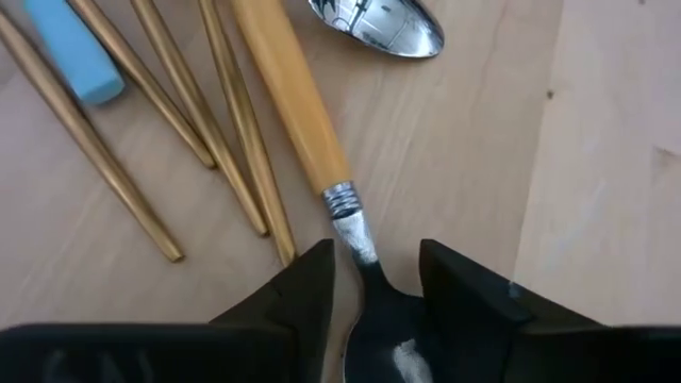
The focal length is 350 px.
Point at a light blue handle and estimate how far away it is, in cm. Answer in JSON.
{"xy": [86, 67], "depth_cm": 10.5}
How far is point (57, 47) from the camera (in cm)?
10.6
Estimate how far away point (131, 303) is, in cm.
9.4
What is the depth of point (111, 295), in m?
0.094
